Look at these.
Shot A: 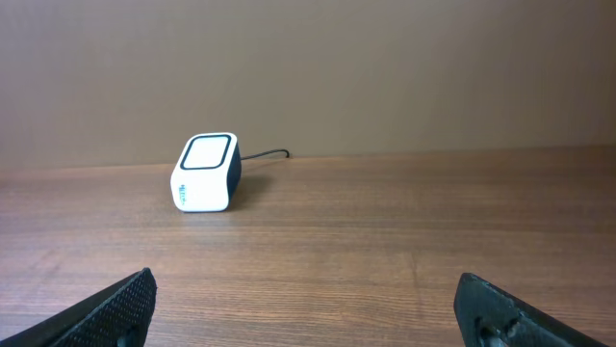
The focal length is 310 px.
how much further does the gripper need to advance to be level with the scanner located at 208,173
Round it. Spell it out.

Thirty-five centimetres

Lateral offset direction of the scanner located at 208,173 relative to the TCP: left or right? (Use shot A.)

Left

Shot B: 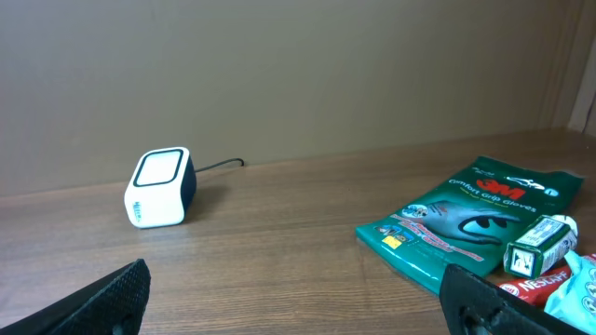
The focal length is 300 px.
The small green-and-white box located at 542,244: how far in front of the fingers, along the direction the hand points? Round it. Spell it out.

Sixteen centimetres

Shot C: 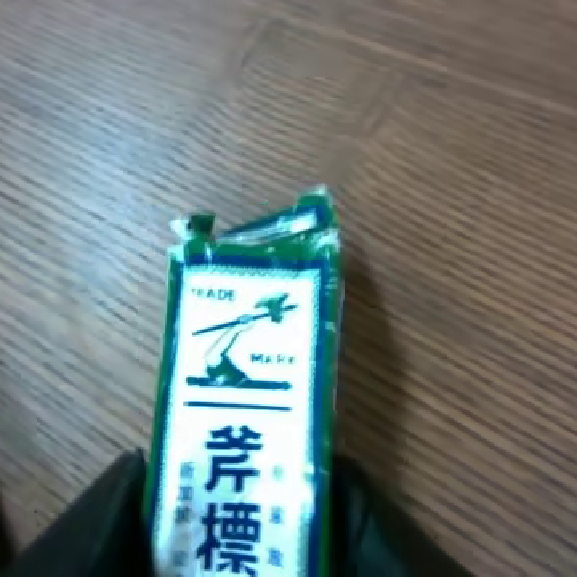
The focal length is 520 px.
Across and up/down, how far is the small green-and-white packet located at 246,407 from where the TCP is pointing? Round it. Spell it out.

Right by zero centimetres and up by two centimetres

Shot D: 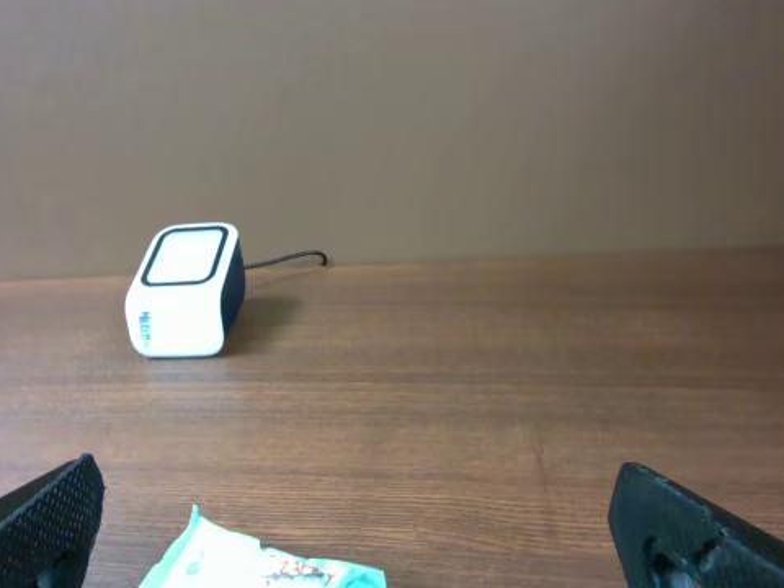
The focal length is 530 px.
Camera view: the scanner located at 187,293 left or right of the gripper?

Left

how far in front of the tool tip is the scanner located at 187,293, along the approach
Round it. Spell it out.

Thirty-five centimetres

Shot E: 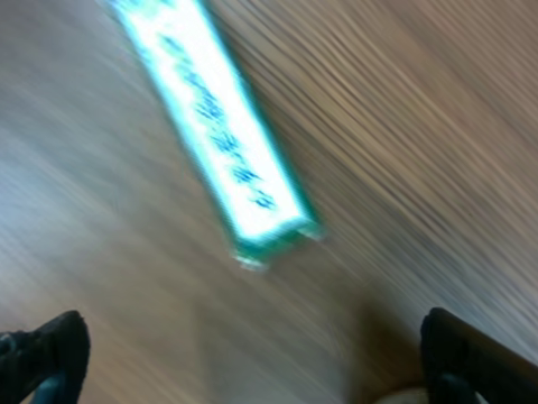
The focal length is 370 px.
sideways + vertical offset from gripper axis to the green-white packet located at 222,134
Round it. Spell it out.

Left by one centimetre and up by four centimetres

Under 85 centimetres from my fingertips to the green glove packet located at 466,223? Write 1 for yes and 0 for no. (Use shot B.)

1

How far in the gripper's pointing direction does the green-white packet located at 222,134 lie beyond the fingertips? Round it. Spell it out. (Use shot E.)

Five centimetres

